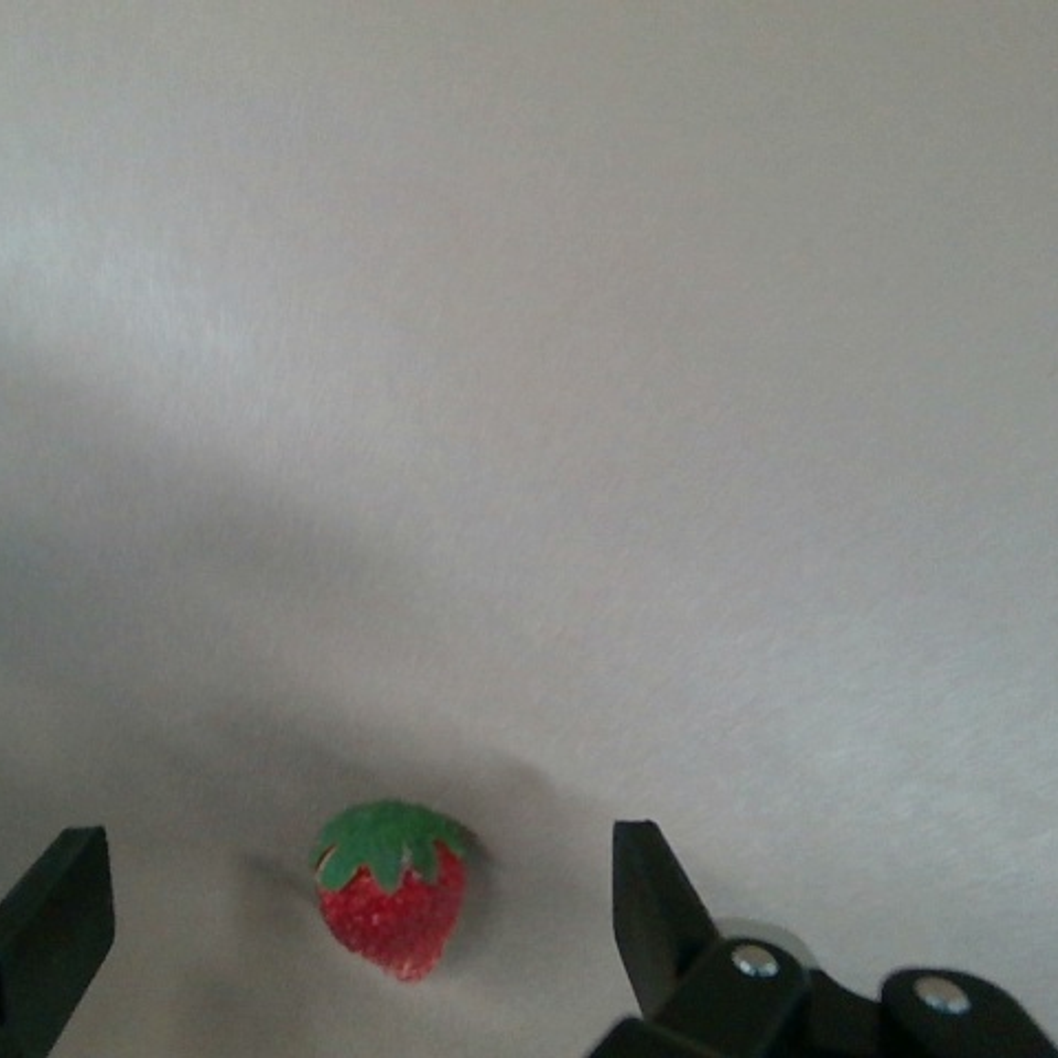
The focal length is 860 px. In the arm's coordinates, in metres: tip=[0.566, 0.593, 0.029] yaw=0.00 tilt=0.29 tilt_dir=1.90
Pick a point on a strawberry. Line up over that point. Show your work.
Strawberry: at (386, 860)
Spot straight below the gripper: (372, 831)
Gap right in the image ~ 0.003 m
Gap up in the image ~ -0.005 m
Image right, in the arm's axes = (cos(yaw), sin(yaw)) = (cos(0.00), sin(0.00)) = (1.000, 0.000)
Image up, in the arm's axes = (-sin(yaw), cos(yaw)) = (0.000, 1.000)
Move = gap right * image right + gap up * image up = 0.003 * (1.000, 0.000) + (-0.005) * (0.000, 1.000) = (0.003, -0.005) m
Target = tip + move = (0.566, 0.593) + (0.003, -0.005) = (0.569, 0.588) m
Distance to move = sqrt(0.003**2 + (-0.005)**2) = 0.006 m
Already lined up (within 0.02 m)? 0.006 < 0.02, so yes
